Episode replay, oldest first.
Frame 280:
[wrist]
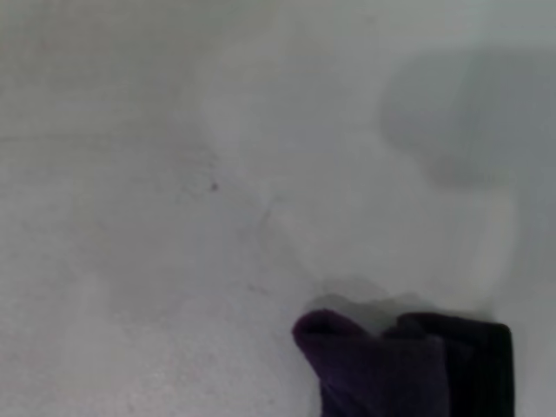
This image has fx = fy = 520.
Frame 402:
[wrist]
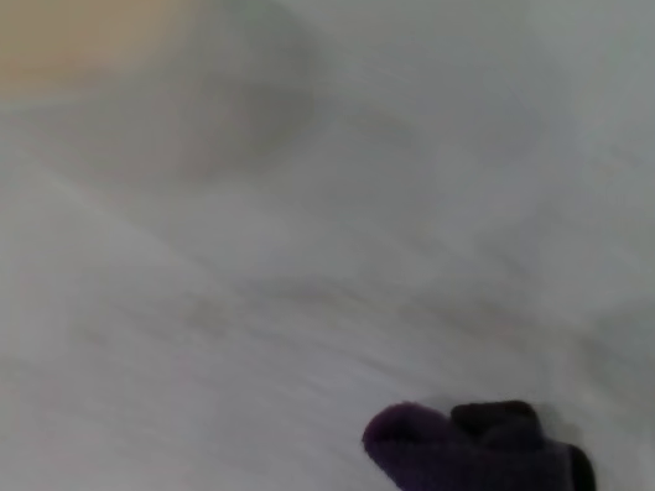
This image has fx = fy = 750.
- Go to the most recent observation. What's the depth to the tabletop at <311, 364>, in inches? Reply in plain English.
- The camera sees the tabletop at <311, 364> at a depth of 8.5 inches.
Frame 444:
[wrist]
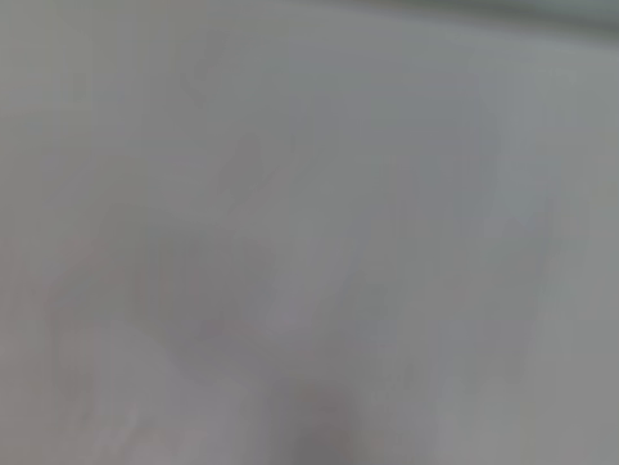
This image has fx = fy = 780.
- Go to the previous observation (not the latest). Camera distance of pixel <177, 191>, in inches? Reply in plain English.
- The distance from the camera to pixel <177, 191> comes out to 9.1 inches.
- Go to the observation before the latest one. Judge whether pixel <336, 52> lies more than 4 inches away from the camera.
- yes
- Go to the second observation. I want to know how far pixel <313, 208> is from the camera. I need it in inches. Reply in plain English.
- The camera is separated from pixel <313, 208> by 8.9 inches.
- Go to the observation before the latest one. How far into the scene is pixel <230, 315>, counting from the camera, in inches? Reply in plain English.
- Relative to the camera, pixel <230, 315> sits at a depth of 8.7 inches.
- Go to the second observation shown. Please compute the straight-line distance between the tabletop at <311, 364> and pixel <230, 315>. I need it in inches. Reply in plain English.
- The direct distance between the tabletop at <311, 364> and pixel <230, 315> works out to 1.1 inches.
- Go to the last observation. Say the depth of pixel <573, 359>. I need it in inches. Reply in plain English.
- The image puts pixel <573, 359> at a depth of 13.6 inches.
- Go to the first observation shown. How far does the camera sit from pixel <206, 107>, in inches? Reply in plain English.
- Pixel <206, 107> has a depth from the camera of 8.7 inches.
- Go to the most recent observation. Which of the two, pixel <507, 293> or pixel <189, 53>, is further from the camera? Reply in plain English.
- Depth comparison of pixel <507, 293> and pixel <189, 53>: the farther is pixel <189, 53>.
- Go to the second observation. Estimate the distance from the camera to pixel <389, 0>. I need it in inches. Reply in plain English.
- From where the picture was taken, pixel <389, 0> is about 9.4 inches away.
